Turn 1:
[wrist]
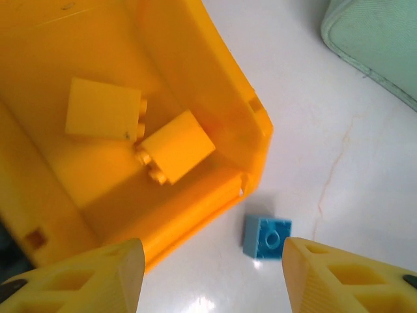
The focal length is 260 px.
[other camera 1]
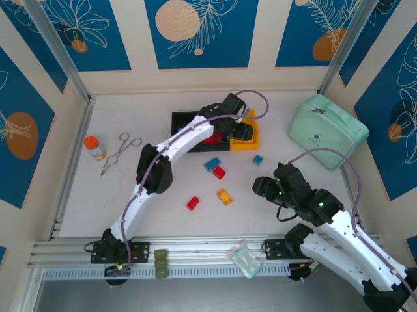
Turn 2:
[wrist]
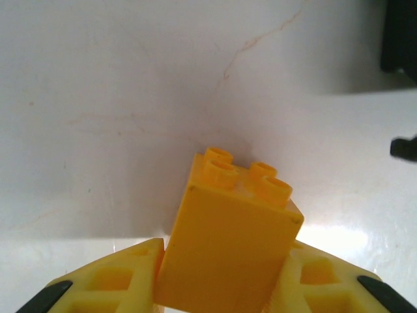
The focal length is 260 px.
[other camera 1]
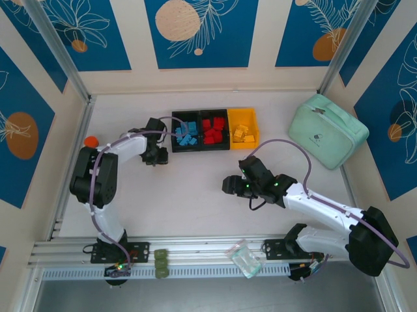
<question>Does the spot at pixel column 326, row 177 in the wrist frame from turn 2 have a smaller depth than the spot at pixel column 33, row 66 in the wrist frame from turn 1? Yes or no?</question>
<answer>yes</answer>
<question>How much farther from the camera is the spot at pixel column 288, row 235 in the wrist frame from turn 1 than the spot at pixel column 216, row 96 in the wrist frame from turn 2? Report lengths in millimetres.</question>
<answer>113 mm</answer>
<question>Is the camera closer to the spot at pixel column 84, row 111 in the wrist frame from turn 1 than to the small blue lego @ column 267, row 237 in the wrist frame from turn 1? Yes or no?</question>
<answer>yes</answer>
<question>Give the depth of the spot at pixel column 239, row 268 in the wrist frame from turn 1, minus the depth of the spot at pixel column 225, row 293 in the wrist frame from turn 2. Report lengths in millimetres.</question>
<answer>136 mm</answer>
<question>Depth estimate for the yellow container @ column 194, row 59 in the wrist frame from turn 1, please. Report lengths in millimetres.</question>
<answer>about 147 mm</answer>
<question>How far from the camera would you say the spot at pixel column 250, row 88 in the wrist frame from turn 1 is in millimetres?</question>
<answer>about 134 mm</answer>
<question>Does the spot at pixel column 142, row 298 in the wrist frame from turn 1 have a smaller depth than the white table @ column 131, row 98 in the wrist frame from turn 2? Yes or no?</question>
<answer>no</answer>
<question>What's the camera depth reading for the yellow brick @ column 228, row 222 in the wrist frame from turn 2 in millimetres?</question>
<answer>about 69 mm</answer>
